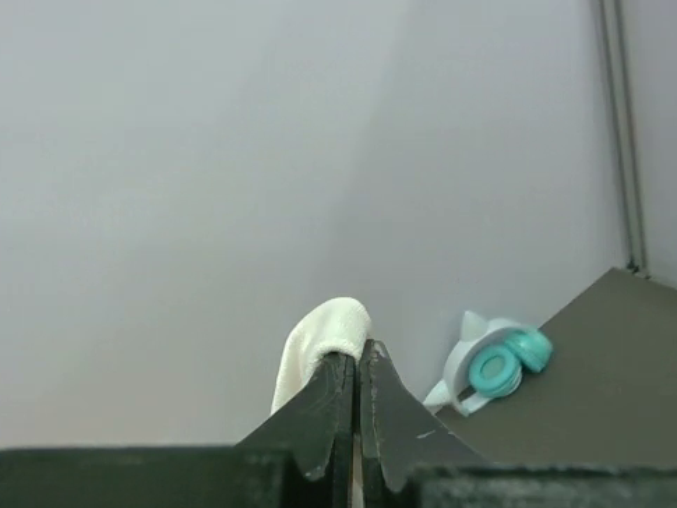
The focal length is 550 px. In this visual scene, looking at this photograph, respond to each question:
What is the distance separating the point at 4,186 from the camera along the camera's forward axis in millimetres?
529

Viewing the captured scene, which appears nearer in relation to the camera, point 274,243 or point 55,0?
point 55,0

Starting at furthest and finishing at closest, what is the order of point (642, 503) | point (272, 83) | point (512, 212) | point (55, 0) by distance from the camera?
point (512, 212) → point (272, 83) → point (55, 0) → point (642, 503)

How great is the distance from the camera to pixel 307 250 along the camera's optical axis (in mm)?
707

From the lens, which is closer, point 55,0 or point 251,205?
point 55,0

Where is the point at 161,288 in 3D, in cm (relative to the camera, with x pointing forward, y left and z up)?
(63.0, 20.3, -4.0)

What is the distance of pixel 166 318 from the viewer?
2.114 feet

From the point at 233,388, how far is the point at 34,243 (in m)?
0.30

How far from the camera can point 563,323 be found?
38.24 inches

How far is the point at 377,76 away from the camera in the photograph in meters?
0.68

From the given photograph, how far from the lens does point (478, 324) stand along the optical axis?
833mm

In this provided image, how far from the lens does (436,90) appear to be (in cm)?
72.8

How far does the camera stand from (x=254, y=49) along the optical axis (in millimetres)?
603

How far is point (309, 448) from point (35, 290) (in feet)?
1.90

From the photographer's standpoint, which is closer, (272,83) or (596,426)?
(272,83)

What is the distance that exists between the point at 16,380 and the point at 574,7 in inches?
34.55

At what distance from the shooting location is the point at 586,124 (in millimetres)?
887

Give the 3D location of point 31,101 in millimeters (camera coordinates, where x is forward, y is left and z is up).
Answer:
(520, 285, 141)

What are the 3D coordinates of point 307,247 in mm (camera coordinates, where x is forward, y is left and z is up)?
(706, 39, 7)

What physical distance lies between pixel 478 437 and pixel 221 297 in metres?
0.47

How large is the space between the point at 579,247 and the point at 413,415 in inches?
38.45

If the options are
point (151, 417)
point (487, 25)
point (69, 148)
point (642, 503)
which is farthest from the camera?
point (487, 25)

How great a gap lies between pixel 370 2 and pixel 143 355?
0.49 meters
